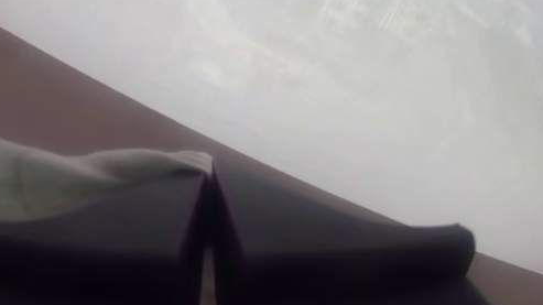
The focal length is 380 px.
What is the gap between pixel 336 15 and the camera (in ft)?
1.04

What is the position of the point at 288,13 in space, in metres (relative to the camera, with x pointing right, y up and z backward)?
(0.016, 0.120, -0.317)

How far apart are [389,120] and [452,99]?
7.3 centimetres

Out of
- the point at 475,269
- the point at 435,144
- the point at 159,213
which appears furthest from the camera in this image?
the point at 435,144

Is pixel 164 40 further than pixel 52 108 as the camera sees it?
Yes

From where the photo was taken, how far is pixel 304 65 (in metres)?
0.33

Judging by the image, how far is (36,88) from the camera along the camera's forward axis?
0.669 ft

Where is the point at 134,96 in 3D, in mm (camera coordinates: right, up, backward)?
(-93, 37, -245)

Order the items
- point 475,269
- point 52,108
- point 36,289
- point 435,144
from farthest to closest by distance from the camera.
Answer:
point 435,144
point 475,269
point 52,108
point 36,289

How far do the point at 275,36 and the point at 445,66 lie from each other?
169 mm

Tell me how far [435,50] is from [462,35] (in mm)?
32

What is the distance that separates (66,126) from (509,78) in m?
0.40

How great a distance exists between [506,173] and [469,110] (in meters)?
0.09

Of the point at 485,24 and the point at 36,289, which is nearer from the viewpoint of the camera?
the point at 36,289

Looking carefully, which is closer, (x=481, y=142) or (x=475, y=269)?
(x=475, y=269)

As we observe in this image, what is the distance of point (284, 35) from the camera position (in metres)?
0.32

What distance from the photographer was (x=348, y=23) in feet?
1.05

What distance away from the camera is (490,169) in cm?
36.4

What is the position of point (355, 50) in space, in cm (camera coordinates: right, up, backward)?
(7.7, 8.9, -32.7)

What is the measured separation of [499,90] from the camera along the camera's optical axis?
1.124ft

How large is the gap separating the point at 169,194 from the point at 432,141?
1.083 feet

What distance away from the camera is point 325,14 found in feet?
1.04

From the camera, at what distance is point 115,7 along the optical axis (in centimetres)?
29.0
